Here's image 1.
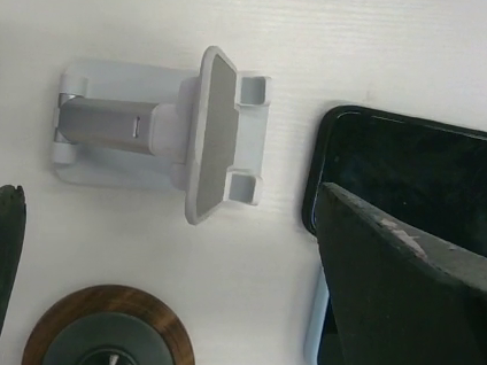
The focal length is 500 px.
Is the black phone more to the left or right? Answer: right
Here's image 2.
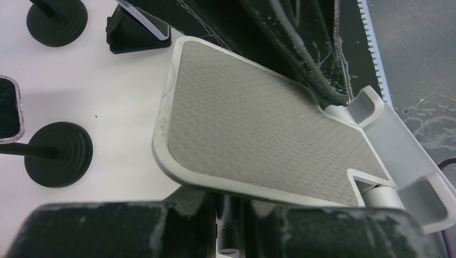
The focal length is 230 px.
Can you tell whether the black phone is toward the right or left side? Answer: left
